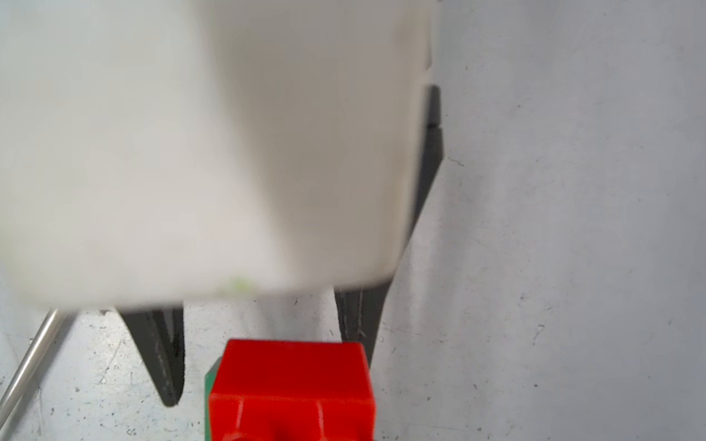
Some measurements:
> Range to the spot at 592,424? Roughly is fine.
Roughly 20 cm.
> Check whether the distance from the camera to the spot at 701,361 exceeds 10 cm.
Yes.
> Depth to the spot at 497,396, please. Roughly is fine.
Roughly 20 cm.
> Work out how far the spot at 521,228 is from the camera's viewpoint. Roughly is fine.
Roughly 20 cm.
